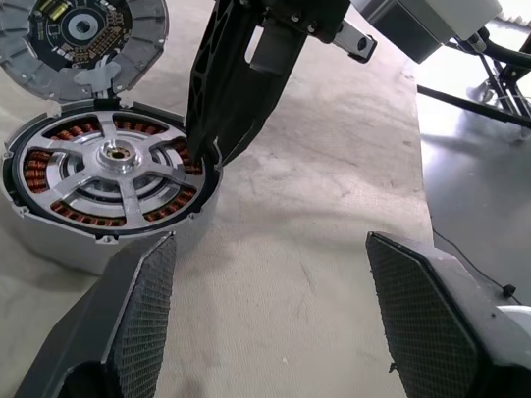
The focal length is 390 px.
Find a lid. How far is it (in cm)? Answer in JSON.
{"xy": [74, 36], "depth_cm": 17.4}
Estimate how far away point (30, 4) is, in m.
0.165
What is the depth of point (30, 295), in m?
0.150
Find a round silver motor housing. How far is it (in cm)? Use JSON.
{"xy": [82, 243], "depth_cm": 14.7}
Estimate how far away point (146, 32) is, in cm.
17.8
